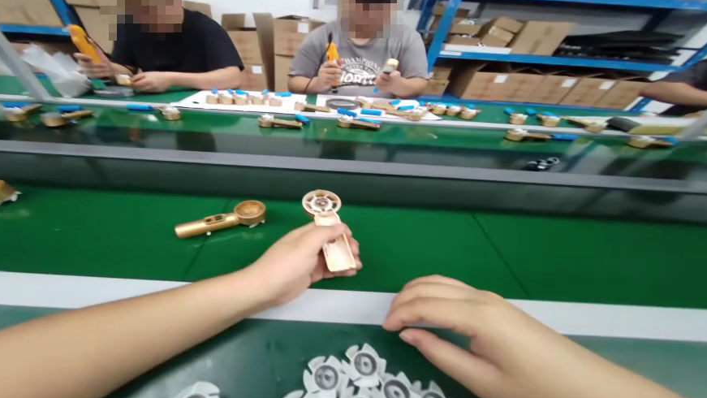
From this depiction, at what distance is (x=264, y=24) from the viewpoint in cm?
158.0

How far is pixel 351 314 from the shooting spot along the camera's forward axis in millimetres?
278

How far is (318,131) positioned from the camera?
1079mm

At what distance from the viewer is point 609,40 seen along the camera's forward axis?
2.042 meters

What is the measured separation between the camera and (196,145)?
1.159 meters

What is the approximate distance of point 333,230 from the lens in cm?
26.1

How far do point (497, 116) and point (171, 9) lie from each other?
1.247 m

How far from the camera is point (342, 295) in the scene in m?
0.283

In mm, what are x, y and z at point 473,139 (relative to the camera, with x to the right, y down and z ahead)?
(370, -253, 848)

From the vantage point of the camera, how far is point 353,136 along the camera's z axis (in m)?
1.071

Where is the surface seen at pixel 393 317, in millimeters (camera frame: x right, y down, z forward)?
(29, 125, 221)

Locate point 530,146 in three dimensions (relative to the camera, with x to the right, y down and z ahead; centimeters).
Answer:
(52.3, -21.2, 84.0)

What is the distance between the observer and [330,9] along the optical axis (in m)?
1.902
